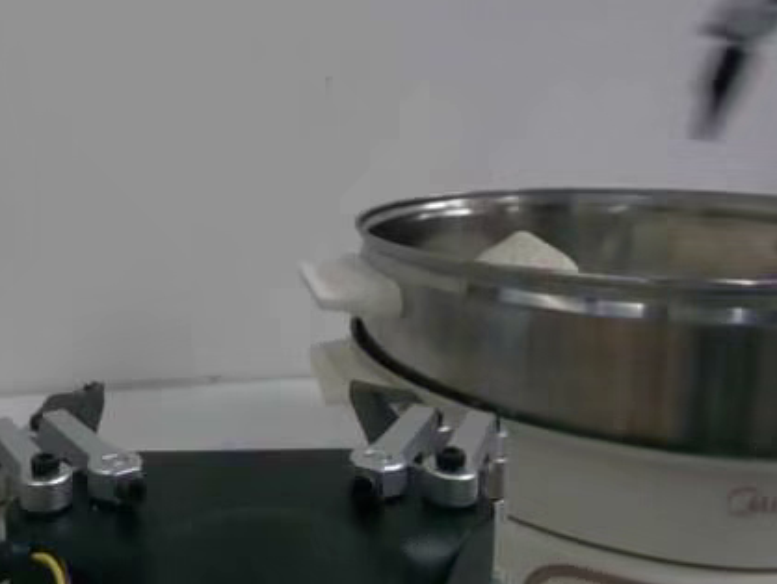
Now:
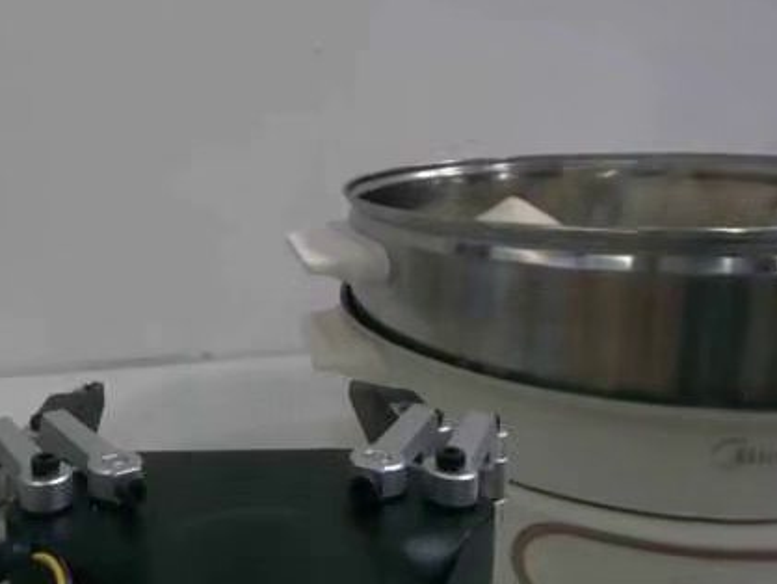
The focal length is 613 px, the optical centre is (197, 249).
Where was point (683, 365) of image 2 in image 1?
[694, 413]
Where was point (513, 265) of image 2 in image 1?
[524, 308]
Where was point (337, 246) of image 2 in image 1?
[349, 281]
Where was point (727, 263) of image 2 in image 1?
[738, 313]
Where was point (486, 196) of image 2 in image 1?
[496, 228]
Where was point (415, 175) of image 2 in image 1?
[426, 206]
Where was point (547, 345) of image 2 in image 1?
[558, 388]
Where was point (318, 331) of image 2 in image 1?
[328, 363]
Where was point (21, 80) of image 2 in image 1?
[35, 103]
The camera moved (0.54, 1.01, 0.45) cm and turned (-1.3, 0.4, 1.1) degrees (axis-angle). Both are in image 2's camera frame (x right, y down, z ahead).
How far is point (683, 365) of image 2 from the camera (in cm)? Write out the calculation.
In image 1: (694, 413)
Lens distortion: small
Corrected for the turn = (694, 413) rotated by (1.3, -0.4, -1.1) degrees = (687, 388)
Disparity in y = 388 - 365 = 23 px
Pixels from centre = 388 - 249 = 139 px
Depth = (focal length * move down - pixels from centre * move ahead) / disparity = (613 * 1.01 - 139 * 0.45) / 23 = (619.13 - 62.55) / 23 = 556.58 / 23 = 24.2 cm
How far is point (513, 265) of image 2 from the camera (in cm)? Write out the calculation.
In image 1: (524, 308)
Lens distortion: small
Corrected for the turn = (524, 308) rotated by (1.3, -0.4, -1.1) degrees = (519, 288)
Disparity in y = 288 - 265 = 23 px
Pixels from centre = 288 - 249 = 39 px
Depth = (focal length * move down - pixels from centre * move ahead) / disparity = (613 * 1.01 - 39 * 0.45) / 23 = (619.13 - 17.55) / 23 = 601.58 / 23 = 26.2 cm
